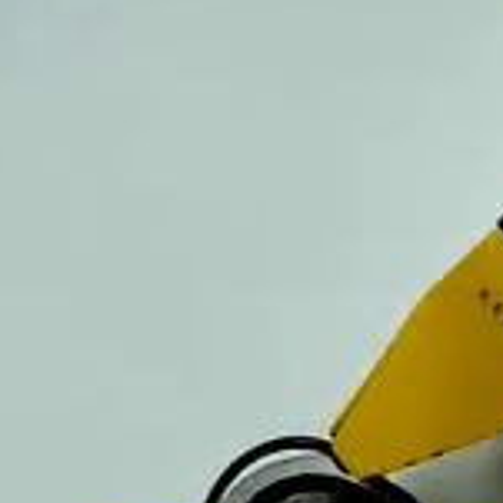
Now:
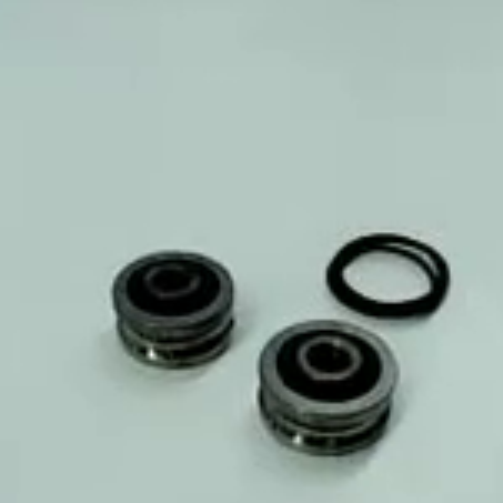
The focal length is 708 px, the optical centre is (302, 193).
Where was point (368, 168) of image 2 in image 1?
[440, 186]
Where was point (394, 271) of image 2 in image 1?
out of view
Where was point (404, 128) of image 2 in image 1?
[453, 109]
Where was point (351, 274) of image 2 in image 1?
out of view
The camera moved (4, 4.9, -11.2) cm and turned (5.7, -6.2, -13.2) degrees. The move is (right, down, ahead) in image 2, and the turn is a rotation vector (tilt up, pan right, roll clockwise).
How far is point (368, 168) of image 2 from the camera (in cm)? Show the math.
Same point in image 1: (440, 186)
Lens distortion: small
Corrected for the turn = (440, 186) rotated by (-5.7, 6.2, 13.2) degrees = (512, 299)
Parallax in x = 512 - 368 = 144 px
Pixels from centre = 512 - 302 = 210 px
Depth = (focal length * move right - pixels from centre * move ahead) / parallax = (708 * 4 - 210 * (-11.2)) / 144 = (2832 - (-2352)) / 144 = 5184 / 144 = 36.0 cm
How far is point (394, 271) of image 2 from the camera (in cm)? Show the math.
Same point in image 1: out of view, so can't triangulate
Estimated depth ≈ 28.1 cm
